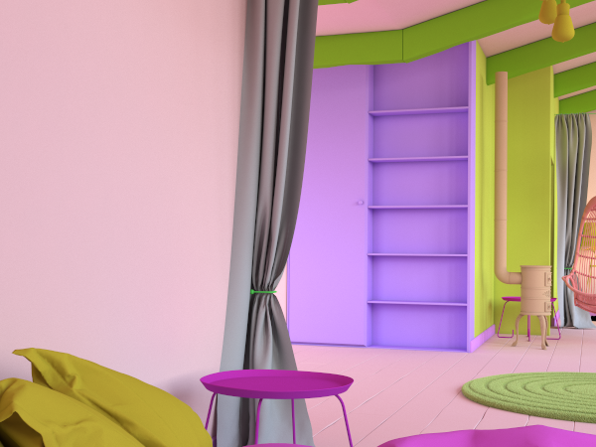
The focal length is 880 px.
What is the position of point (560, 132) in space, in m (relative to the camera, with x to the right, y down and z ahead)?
(3.44, -1.19, 11.72)

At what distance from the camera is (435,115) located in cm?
883

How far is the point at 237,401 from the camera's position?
405 centimetres

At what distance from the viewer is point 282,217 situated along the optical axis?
4323 millimetres

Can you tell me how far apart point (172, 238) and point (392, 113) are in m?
5.60

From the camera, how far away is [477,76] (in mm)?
8916

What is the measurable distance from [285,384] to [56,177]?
1260 millimetres

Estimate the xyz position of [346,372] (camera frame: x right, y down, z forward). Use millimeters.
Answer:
(377, 1174, 6914)

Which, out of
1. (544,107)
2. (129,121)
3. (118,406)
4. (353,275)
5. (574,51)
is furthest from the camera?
(544,107)

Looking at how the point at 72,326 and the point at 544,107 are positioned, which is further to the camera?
the point at 544,107

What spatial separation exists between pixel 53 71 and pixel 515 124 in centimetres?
846

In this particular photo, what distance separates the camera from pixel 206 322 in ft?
12.7

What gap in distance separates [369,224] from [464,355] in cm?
159

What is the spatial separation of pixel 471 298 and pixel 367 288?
1011 mm

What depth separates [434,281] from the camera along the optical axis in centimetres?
878

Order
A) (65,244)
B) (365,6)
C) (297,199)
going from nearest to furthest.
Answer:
(65,244), (297,199), (365,6)

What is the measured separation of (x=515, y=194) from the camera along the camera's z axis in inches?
413

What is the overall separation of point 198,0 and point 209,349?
1526 millimetres

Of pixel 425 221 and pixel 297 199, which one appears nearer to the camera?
pixel 297 199

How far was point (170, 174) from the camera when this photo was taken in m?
3.55

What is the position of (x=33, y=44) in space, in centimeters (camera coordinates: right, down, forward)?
(-81, -55, 266)

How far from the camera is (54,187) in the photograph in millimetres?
2763

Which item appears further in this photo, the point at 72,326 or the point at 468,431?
the point at 72,326
